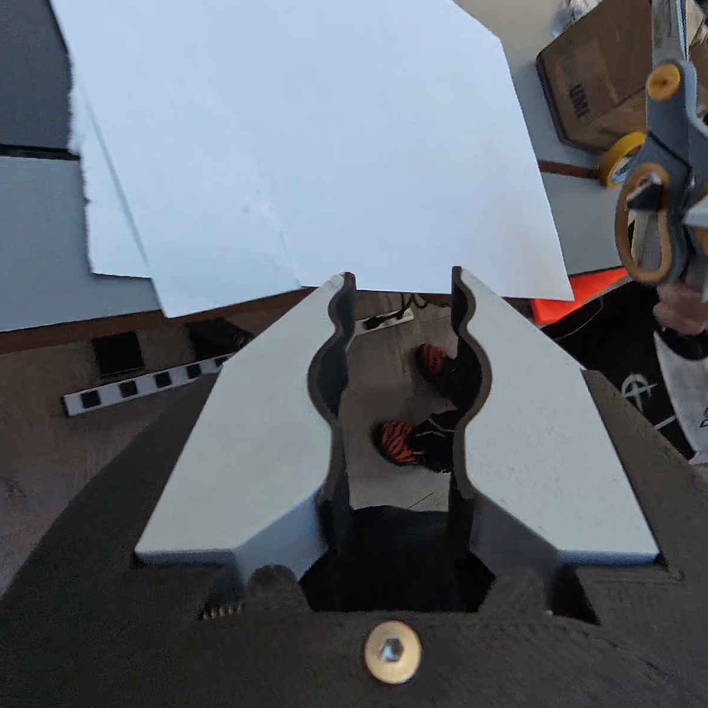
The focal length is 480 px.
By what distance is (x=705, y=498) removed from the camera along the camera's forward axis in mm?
66

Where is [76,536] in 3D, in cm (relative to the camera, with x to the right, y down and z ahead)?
(-3.7, 2.4, 7.3)

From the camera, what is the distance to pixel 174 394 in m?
1.058

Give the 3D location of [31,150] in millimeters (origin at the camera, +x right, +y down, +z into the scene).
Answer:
(-117, -77, 186)

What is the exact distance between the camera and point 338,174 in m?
0.270

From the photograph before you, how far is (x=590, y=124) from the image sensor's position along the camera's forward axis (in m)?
0.675

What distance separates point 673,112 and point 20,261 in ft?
0.973

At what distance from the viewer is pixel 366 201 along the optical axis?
0.916 ft

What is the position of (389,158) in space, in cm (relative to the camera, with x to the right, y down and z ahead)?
(2.5, -12.9, 30.0)

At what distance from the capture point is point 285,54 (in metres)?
0.266

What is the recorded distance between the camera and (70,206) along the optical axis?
187 mm

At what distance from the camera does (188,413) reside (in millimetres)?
90

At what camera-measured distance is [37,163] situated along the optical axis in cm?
18.4
